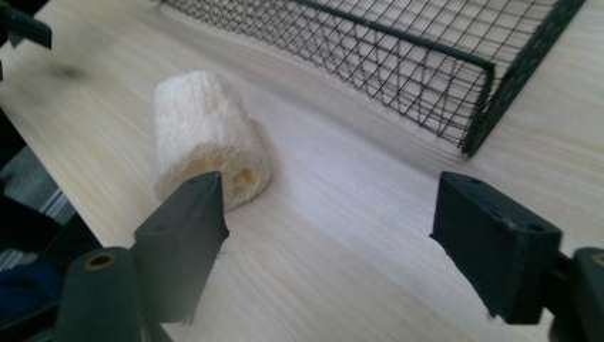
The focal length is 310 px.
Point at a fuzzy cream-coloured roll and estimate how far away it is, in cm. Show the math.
Pixel: (207, 138)
Edge pixels: (156, 141), (257, 139)
Size in the image = √((257 - 156)² + (141 - 139)²) = 101 px
Real size ≈ 5.8 cm
Distance = focal length · real size / size in the image = 310 · 5.8 / 101 = 17.8 cm
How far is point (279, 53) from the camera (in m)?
0.259
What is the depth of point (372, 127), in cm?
20.6
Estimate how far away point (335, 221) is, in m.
0.189
